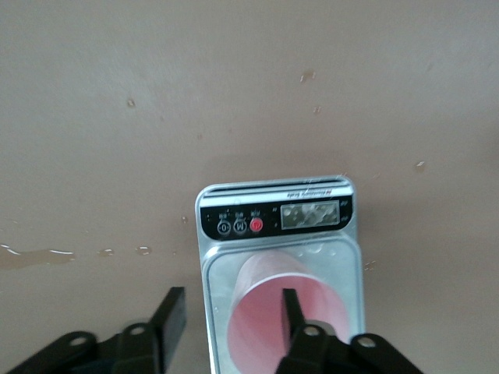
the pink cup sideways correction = 2 centimeters to the right
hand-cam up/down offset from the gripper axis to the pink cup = 6 centimeters down
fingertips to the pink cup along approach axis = 5 centimeters
